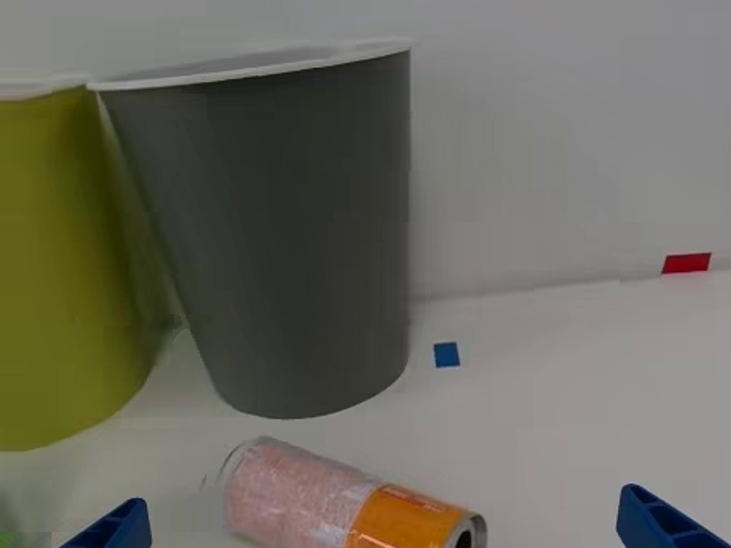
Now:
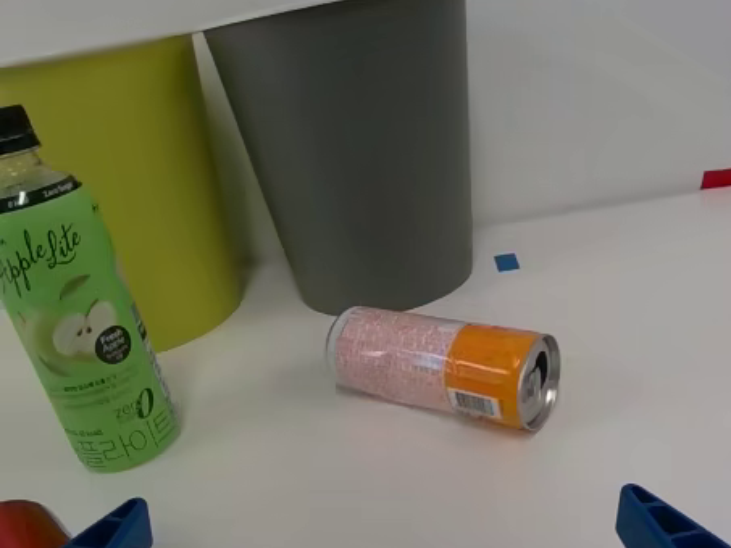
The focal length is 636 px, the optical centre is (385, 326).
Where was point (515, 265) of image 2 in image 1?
[455, 360]
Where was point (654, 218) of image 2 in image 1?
[610, 308]
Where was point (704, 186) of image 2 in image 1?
[665, 270]
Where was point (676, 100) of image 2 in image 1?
[641, 181]
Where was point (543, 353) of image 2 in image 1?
[466, 533]
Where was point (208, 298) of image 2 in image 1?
[101, 385]
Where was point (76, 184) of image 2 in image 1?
out of view
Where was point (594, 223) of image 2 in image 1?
[546, 308]
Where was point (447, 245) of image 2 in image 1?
[377, 343]
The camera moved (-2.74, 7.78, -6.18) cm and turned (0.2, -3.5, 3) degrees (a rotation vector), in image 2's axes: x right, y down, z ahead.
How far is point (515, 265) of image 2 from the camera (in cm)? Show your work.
In image 1: (455, 360)
Lens distortion: small
Without the rotation = (455, 360) rotated by (-0.2, 3.5, -3) degrees = (496, 358)
Shift in y = 358 − 265 = 93 px
Pixels from centre = 358 − 326 = 32 px
Depth = (focal length × move down − pixels from centre × move ahead) ÷ shift = (636 × 7.78 − 32 × (-6.18)) ÷ 93 = (4948.08 − (-197.76)) ÷ 93 = 5145.84 ÷ 93 = 55.3 cm
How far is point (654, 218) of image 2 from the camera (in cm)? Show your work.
In image 1: (610, 308)
Lens distortion: small
Without the rotation = (610, 308) rotated by (-0.2, 3.5, -3) degrees = (653, 297)
Shift in y = 297 − 218 = 79 px
Pixels from centre = 297 − 326 = -29 px
Depth = (focal length × move down − pixels from centre × move ahead) ÷ shift = (636 × 7.78 − (-29) × (-6.18)) ÷ 79 = (4948.08 − 179.22) ÷ 79 = 4768.86 ÷ 79 = 60.4 cm
